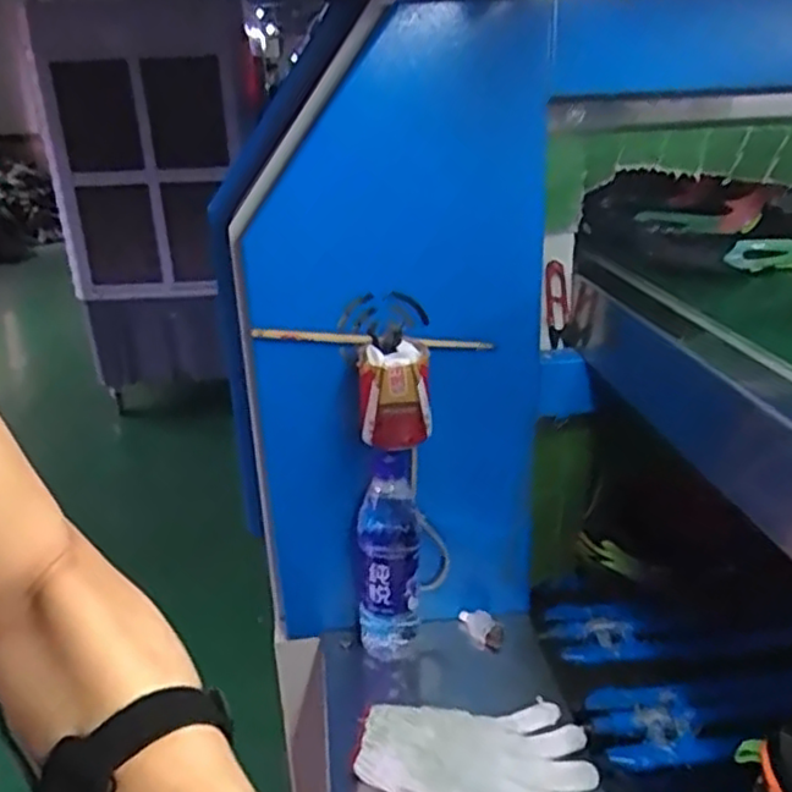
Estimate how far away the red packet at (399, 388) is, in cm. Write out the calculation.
Opposite edges: (403, 339), (408, 449)
Physical size ~ 10.3 cm
Apparent size = sqrt((408 - 403)**2 + (449 - 339)**2) = 110 px
Focal length ~ 770 px
Distance = focal length * physical size / apparent size = 770 * 10.3 / 110 = 72.1 cm
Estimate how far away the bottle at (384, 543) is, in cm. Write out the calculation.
Opposite edges: (385, 453), (391, 659)
Physical size ~ 21.5 cm
Apparent size = sqrt((391 - 385)**2 + (659 - 453)**2) = 206 px
Distance = focal length * physical size / apparent size = 770 * 21.5 / 206 = 80.4 cm
